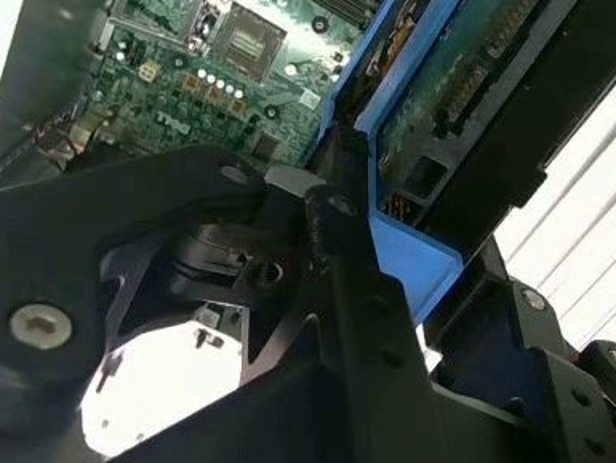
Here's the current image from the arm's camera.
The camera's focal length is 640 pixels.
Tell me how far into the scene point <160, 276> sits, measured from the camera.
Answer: 4.1 inches
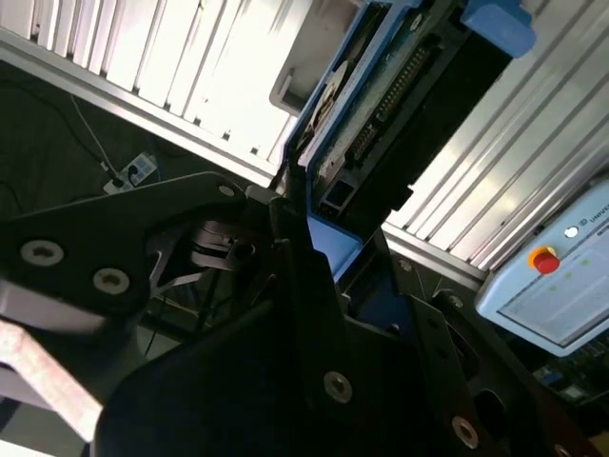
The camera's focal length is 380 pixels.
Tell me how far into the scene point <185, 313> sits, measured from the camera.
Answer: 65.4 inches
